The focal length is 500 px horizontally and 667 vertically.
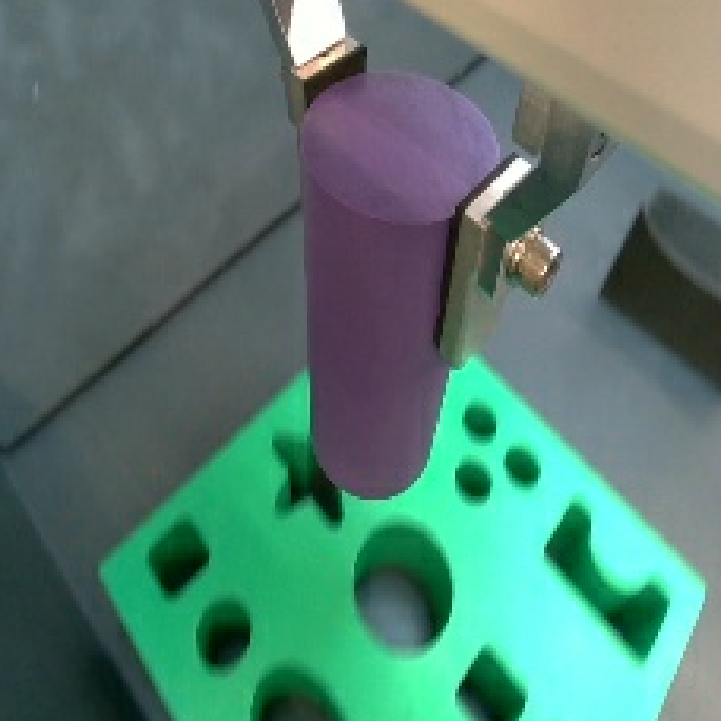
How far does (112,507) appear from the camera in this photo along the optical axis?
0.318 m

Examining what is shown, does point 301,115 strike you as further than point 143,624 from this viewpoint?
No

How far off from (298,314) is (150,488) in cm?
14.9

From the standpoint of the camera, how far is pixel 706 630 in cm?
30.8

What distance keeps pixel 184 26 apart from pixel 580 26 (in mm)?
405

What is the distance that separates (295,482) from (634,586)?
201mm

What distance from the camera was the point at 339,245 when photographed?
0.385ft

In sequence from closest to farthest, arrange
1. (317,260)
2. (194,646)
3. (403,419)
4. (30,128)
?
(317,260), (403,419), (194,646), (30,128)

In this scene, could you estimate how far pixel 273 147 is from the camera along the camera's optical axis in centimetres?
43.9

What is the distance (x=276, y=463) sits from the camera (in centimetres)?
28.6

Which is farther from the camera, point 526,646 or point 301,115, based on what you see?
point 526,646

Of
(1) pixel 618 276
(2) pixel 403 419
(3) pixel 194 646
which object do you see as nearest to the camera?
(2) pixel 403 419

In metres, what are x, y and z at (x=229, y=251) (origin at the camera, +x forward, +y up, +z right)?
(0.419, 0.069, -0.111)

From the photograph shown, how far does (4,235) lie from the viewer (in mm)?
322

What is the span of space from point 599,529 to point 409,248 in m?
0.228

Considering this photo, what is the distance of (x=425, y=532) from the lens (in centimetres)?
27.4

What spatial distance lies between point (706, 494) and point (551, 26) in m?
0.383

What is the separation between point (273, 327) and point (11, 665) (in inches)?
9.39

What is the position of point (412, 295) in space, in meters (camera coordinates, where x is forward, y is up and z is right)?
(0.122, 0.012, 0.013)

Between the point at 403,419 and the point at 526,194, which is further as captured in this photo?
the point at 403,419

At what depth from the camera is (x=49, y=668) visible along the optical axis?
0.722ft

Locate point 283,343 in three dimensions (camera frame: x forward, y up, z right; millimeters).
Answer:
(389, 10, -61)

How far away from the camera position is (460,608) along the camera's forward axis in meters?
0.254
